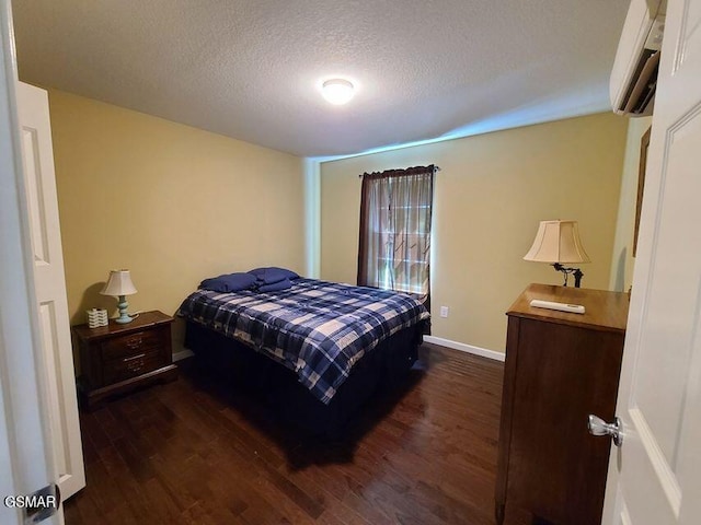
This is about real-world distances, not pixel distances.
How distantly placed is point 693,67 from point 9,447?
4.05ft

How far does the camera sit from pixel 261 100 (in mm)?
2383

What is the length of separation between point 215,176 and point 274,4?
86.5 inches

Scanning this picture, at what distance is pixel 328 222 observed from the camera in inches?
175

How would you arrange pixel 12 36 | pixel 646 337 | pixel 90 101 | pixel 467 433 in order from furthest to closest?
1. pixel 90 101
2. pixel 467 433
3. pixel 646 337
4. pixel 12 36

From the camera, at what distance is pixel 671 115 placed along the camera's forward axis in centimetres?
57

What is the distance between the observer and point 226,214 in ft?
11.1

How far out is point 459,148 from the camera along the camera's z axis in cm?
324

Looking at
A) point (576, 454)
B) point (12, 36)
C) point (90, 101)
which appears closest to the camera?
point (12, 36)

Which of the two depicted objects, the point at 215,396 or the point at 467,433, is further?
the point at 215,396

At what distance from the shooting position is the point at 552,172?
2.76 meters

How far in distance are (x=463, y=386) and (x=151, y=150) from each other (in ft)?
11.7

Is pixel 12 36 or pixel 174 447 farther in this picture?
pixel 174 447

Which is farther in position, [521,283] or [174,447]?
[521,283]

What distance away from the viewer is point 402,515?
1433 millimetres

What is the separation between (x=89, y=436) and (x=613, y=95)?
134 inches

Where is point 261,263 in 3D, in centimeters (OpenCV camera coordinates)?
(-116, 1, 386)

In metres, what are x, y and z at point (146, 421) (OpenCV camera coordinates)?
(-1.43, 1.11, 2.07)

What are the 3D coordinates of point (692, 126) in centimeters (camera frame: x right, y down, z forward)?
(57, -23, 49)

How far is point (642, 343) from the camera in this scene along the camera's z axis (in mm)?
640

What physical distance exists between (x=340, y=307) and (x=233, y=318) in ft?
2.88

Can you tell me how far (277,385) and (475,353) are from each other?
2.20 m

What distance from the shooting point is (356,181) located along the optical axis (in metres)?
4.09
